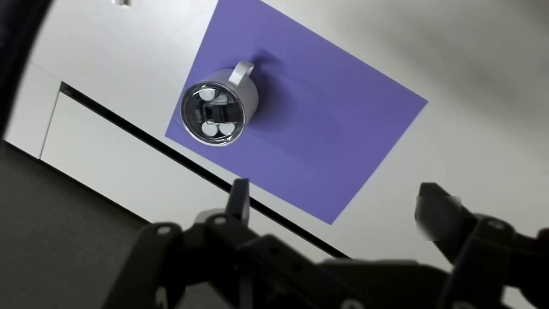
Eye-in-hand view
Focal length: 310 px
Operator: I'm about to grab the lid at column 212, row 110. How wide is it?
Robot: Approx. 8.1 cm
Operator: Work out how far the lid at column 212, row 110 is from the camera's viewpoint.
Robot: Approx. 40.2 cm
